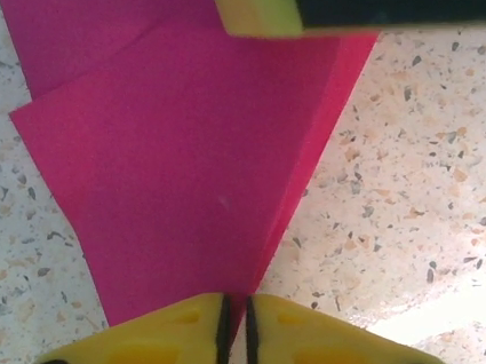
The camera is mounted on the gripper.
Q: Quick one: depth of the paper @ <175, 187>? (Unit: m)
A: around 0.103 m
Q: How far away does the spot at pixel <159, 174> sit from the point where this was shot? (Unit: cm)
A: around 10.3 cm
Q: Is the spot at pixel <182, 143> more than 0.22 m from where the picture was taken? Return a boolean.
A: false
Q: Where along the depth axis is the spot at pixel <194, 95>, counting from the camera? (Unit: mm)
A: around 102 mm
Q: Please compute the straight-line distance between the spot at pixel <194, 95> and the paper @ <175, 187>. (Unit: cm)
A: around 2.2 cm
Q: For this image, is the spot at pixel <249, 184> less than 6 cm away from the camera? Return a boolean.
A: false
